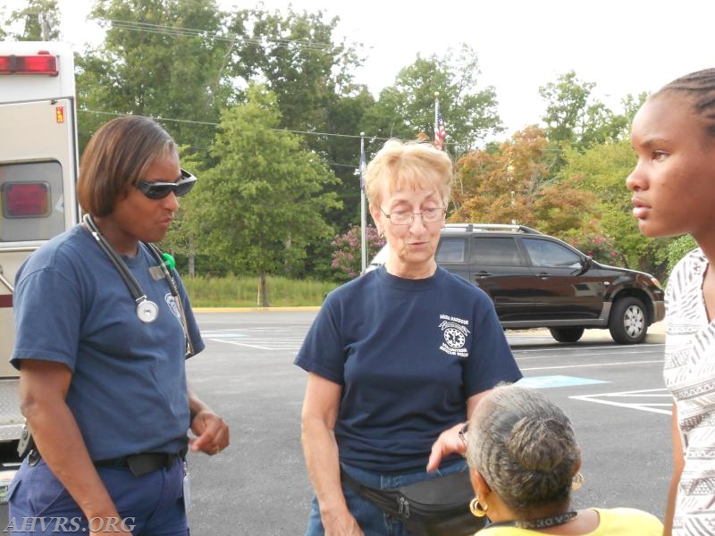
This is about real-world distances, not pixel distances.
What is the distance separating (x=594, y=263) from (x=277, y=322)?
11916 mm

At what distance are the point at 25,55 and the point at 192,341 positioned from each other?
11.0 ft

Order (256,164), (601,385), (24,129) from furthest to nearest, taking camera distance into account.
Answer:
(256,164)
(601,385)
(24,129)

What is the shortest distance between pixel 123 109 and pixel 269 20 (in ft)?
39.6

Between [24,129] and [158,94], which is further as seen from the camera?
[158,94]

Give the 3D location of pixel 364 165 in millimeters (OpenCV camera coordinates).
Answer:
(285, -4358, 36625)

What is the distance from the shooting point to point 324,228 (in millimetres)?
40062

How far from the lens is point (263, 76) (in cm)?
5806

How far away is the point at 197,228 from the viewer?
3916cm

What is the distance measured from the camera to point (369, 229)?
42.5 metres

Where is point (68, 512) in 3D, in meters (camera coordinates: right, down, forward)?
(-0.77, 0.65, 2.28)

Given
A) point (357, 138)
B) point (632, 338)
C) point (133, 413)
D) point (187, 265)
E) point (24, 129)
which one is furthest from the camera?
point (357, 138)

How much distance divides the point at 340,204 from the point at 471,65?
29569mm

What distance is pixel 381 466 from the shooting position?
2471mm

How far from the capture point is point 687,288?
178cm

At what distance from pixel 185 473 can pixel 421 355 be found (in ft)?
2.70

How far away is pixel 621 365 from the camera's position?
43.8 feet

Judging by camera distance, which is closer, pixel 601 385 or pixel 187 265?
pixel 601 385

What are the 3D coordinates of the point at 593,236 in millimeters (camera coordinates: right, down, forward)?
(7184, -968, 26234)

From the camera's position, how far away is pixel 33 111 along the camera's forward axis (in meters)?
5.57

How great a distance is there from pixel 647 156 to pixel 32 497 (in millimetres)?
1773

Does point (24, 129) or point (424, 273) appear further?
point (24, 129)

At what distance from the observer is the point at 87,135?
5100cm
